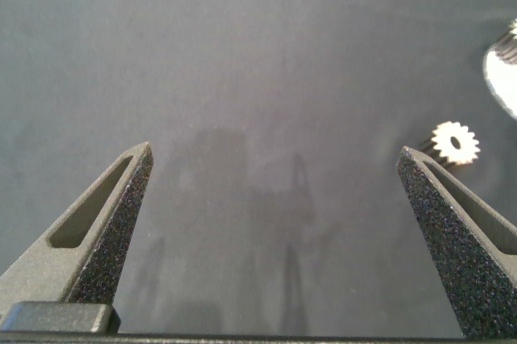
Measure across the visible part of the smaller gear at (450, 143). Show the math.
Actual size ≈ 4.2 cm
Opposite edges: (433, 132), (474, 159)
Size in pixels = √((474 - 433)² + (159 - 132)²) = 49 px
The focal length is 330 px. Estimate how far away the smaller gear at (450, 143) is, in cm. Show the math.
Distance = focal length · actual size / size in pixels = 330 · 4.2 / 49 = 28.3 cm
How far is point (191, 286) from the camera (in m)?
0.233
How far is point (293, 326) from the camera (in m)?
0.234
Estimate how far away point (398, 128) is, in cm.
31.5
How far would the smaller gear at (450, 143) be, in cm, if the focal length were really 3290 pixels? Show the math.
Distance = focal length · actual size / size in pixels = 3290 · 4.2 / 49 = 282.0 cm
